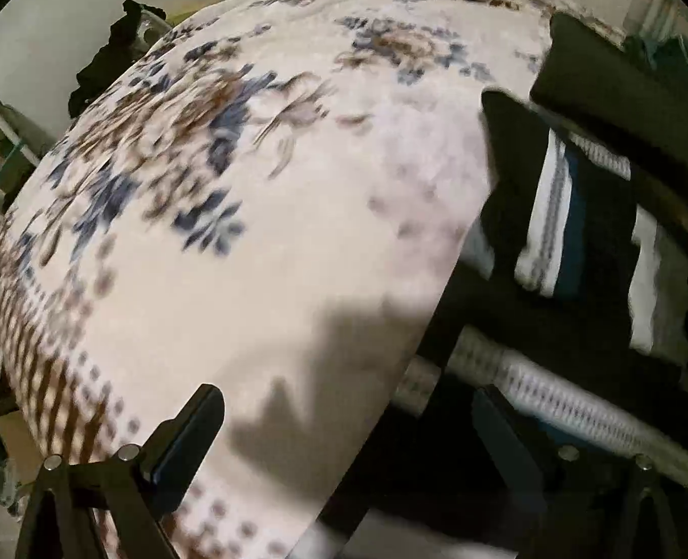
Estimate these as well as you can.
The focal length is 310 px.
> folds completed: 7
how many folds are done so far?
7 folds are done so far.
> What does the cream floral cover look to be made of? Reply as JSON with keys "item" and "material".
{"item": "cream floral cover", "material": "soft fabric"}
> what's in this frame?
A bed with a cream floral cover, some dark striped fabric lying on its right side, and two black gripper fingers at the bottom edge.
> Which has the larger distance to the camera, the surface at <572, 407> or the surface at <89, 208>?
My answer is the surface at <89, 208>.
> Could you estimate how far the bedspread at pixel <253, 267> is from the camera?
Roughly 7.6 in from the viewpoint.
